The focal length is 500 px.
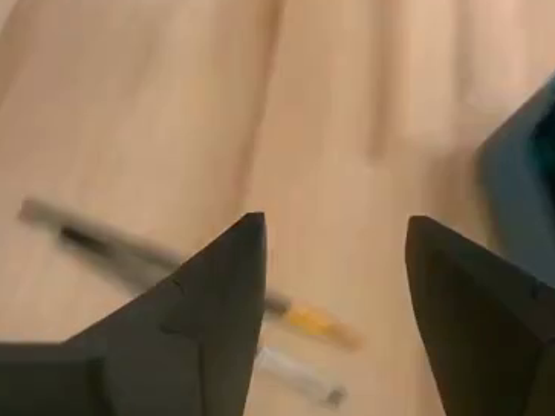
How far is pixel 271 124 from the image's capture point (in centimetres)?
28.3

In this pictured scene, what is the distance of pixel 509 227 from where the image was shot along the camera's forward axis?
299 millimetres

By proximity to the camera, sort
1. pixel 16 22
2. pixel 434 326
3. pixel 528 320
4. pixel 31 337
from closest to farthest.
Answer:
pixel 528 320 → pixel 434 326 → pixel 31 337 → pixel 16 22

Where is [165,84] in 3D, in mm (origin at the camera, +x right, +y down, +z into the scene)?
(-60, -67, 268)

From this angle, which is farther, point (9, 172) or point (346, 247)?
point (346, 247)

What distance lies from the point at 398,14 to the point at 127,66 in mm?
199

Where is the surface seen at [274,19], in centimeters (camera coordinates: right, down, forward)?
(-0.2, -12.0, 30.8)

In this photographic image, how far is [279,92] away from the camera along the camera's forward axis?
29.2 cm

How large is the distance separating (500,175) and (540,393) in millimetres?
268

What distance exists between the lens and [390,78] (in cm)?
32.6

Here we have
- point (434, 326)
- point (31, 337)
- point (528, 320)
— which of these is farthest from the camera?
point (31, 337)

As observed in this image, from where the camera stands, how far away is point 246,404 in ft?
0.759

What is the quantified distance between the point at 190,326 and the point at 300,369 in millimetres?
194

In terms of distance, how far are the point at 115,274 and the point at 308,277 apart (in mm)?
95

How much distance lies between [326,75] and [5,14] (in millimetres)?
179

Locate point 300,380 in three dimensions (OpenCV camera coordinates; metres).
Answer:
(0.011, 0.083, 0.243)

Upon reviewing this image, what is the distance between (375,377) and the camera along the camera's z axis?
25.7 centimetres

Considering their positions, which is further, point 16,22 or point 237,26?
point 237,26

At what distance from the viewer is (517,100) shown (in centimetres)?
36.5

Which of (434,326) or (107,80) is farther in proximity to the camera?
(107,80)

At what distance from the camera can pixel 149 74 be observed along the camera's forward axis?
0.267m

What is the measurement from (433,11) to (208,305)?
361 millimetres

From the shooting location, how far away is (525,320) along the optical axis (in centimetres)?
6.3
